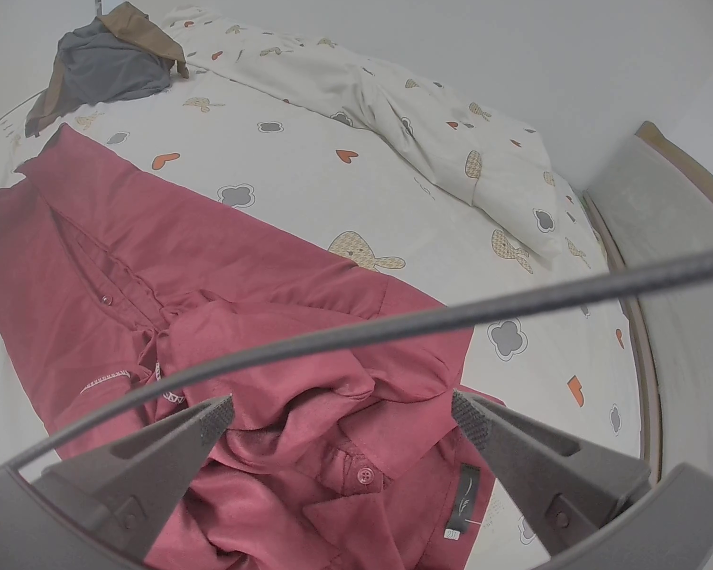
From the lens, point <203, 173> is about 26.2 cm away.
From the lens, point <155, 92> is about 35.9 cm away.
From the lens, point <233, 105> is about 38.1 cm away.
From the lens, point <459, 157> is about 34.3 cm away.
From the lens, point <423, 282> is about 26.1 cm away.
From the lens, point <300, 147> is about 34.3 cm away.
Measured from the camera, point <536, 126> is 66.5 cm away.
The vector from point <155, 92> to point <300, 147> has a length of 43.4 cm.
